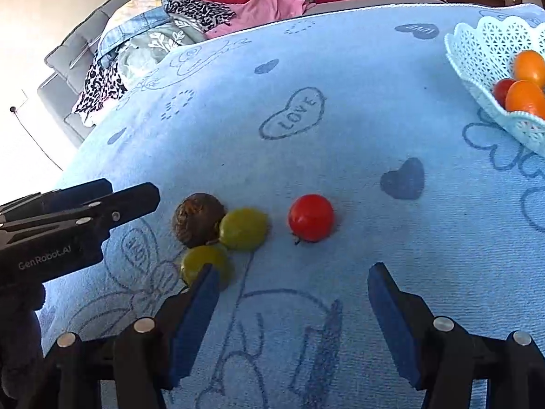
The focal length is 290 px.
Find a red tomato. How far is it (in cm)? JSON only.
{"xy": [311, 213], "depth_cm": 16.1}
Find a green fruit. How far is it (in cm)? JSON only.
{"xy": [243, 228], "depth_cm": 16.8}
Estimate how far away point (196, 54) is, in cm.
47.3
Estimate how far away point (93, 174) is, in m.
0.31
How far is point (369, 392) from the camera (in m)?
0.11
